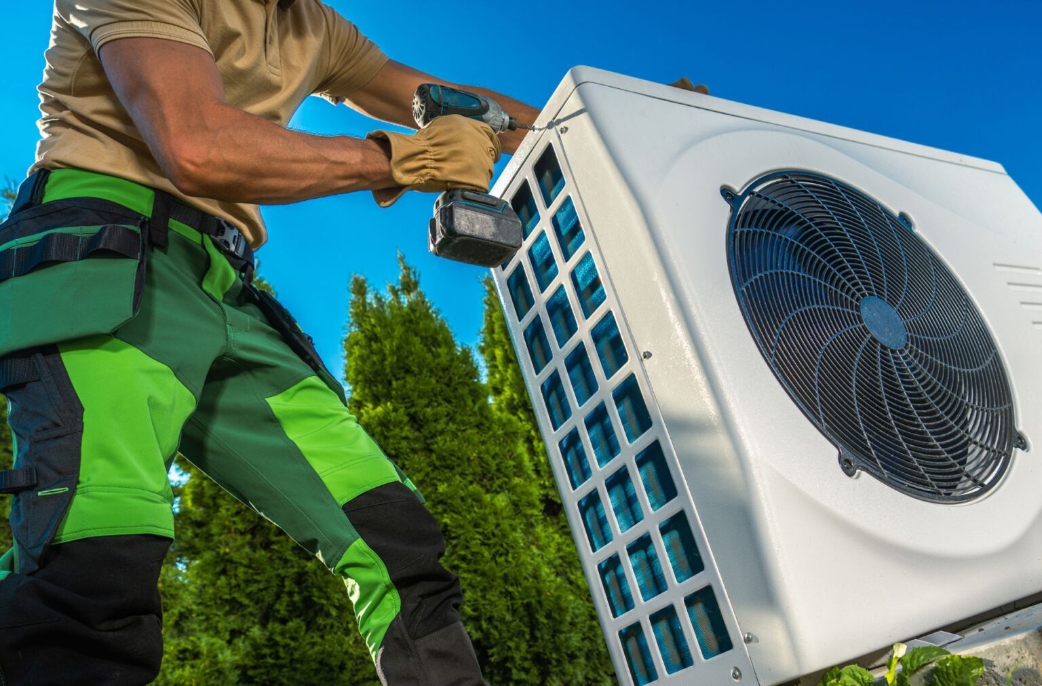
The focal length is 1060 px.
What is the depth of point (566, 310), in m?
1.53
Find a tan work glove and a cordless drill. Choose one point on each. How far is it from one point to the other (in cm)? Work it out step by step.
Tan work glove: at (439, 157), depth ≈ 121.4 cm
Cordless drill: at (467, 209), depth ≈ 119.8 cm
Offset across the image ≈ 6.8 cm
Depth offset = 121.4 - 119.8 = 1.6 cm
Straight-line distance = sqrt(offset across the image^2 + depth offset^2) = sqrt(6.8^2 + 1.6^2) = 7.0 cm
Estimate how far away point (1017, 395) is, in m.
1.63
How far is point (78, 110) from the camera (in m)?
1.18
